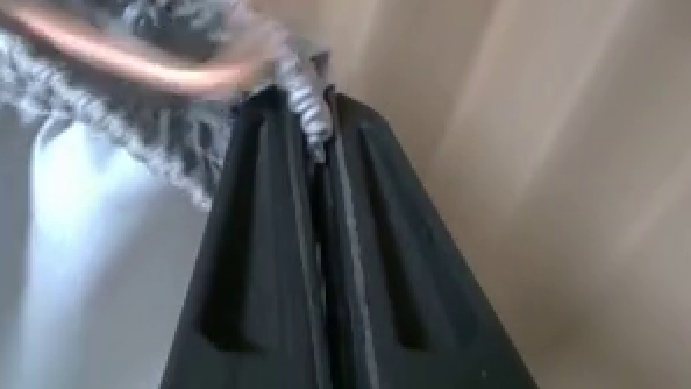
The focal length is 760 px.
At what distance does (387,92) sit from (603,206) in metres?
0.234

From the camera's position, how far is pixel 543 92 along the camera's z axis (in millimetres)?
723

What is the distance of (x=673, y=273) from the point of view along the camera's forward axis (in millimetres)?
772

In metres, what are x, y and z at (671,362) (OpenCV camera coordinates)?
(0.336, 0.173, 0.845)

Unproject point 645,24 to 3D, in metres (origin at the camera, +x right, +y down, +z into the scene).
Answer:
(0.238, -0.137, 0.631)

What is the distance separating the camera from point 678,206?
2.340ft

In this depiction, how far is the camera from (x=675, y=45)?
0.623 m

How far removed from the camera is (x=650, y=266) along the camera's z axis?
779 mm

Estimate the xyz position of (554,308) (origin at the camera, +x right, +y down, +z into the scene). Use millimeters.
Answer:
(226, 124, 872)

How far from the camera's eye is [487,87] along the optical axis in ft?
2.425

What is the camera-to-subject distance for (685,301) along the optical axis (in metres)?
0.789

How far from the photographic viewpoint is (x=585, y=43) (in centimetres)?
67.0

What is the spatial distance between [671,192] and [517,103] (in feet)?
0.501

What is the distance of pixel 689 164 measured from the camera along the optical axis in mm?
677
